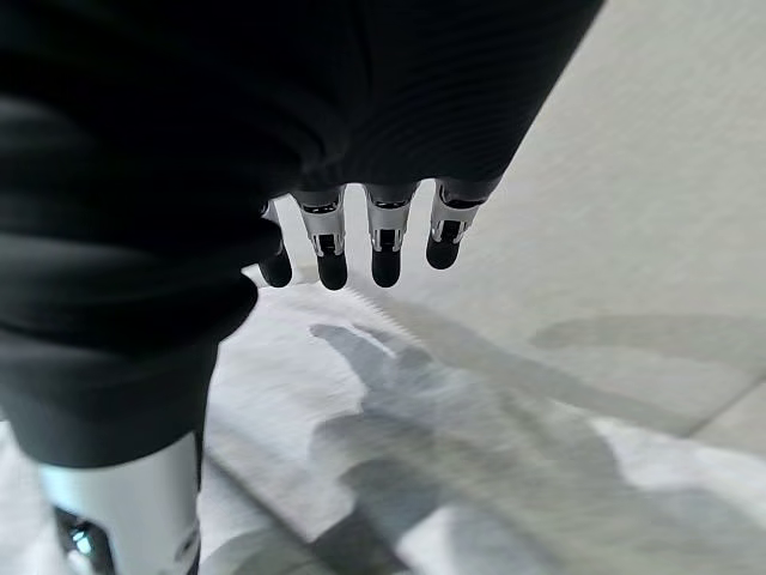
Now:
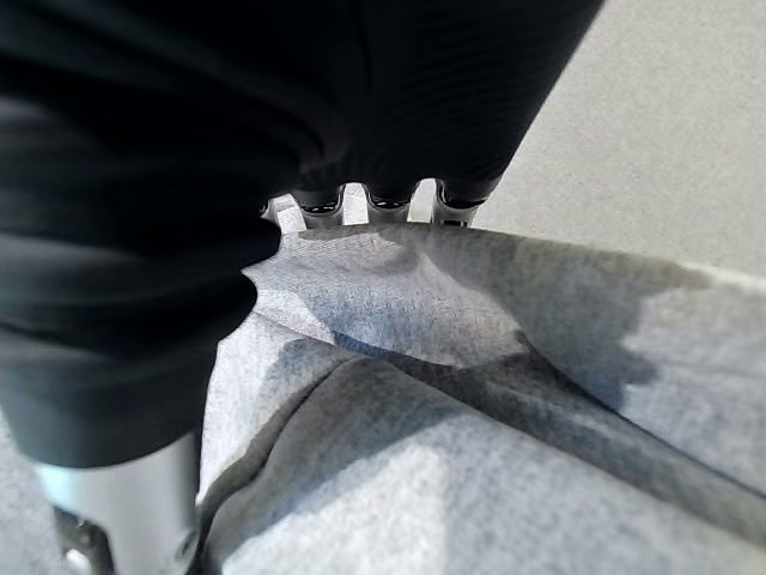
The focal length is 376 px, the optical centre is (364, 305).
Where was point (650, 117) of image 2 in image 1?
[605, 214]
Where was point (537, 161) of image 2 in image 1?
[500, 245]
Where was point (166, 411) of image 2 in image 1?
on the gripper
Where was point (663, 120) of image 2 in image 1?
[617, 217]
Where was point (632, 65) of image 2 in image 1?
[591, 165]
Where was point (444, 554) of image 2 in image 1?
out of view
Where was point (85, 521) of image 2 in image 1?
on the gripper
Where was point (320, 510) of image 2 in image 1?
out of view
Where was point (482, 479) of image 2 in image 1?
out of view
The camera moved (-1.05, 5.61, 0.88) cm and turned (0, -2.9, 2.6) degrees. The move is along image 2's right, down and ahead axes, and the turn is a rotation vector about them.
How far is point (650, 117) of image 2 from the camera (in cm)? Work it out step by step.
Same point in image 1: (605, 214)
Lens distortion: small
With the camera's turn undone = (605, 214) rotated by (0, 2.9, -2.6) degrees = (628, 199)
Parallax in y = 199 - 117 = 82 px
Pixels from centre = 199 - 305 = -106 px
Depth = (focal length * move down - pixels from centre * move ahead) / parallax = (376 * 5.61 - (-106) * 0.88) / 82 = (2109.36 - (-93.28)) / 82 = 2202.64 / 82 = 26.9 cm
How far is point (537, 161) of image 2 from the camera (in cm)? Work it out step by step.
Same point in image 1: (500, 245)
Lens distortion: small
With the camera's turn undone = (500, 245) rotated by (0, 2.9, -2.6) degrees = (519, 237)
Parallax in y = 237 - 161 = 76 px
Pixels from centre = 237 - 305 = -68 px
Depth = (focal length * move down - pixels from centre * move ahead) / parallax = (376 * 5.61 - (-68) * 0.88) / 76 = (2109.36 - (-59.84)) / 76 = 2169.2 / 76 = 28.5 cm
